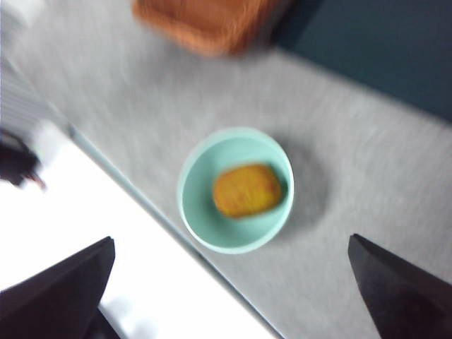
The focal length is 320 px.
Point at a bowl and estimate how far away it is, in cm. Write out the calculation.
Location: (201, 219)
Opposite edges: (235, 128), (235, 253)
Size in pixels = 253 - 128 = 125 px
True size ≈ 12.1 cm
Distance from the camera = focal length · true size / size in pixels = 320 · 12.1 / 125 = 31.0 cm
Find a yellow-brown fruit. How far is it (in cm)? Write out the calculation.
Location: (247, 189)
Opposite edges: (212, 196), (280, 184)
Size in pixels = √((280 - 212)² + (196 - 184)²) = 69 px
True size ≈ 6.9 cm
Distance from the camera = focal length · true size / size in pixels = 320 · 6.9 / 69 = 32.0 cm
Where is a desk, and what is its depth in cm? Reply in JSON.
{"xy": [367, 176], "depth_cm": 30.9}
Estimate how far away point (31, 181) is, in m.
0.497
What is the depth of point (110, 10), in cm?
53.9
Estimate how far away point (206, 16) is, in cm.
43.6
